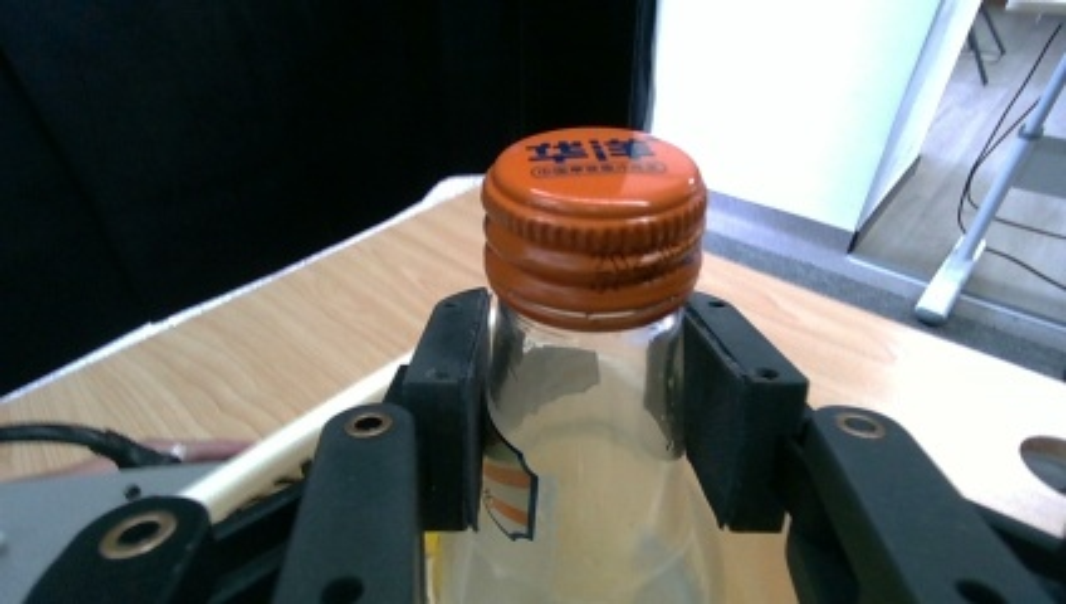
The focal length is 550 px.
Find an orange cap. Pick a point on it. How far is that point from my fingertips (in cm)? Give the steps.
Where the fingertips would meet: pixel (575, 333), depth ≈ 11.2 cm
Orange cap: pixel (594, 192), depth ≈ 7.1 cm
Forward = object depth - fingertip depth = 7.1 - 11.2 = -4.1 cm
Right of the fingertips ≈ -0.1 cm
Down from the fingertips ≈ -2.1 cm
Distance = √(forward² + right² + down²) = √((-4.1)² + (-0.1)² + (-2.1)²) = 4.6 cm
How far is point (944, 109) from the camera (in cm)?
270.1
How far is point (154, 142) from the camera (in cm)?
104.5
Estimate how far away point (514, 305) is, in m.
0.079
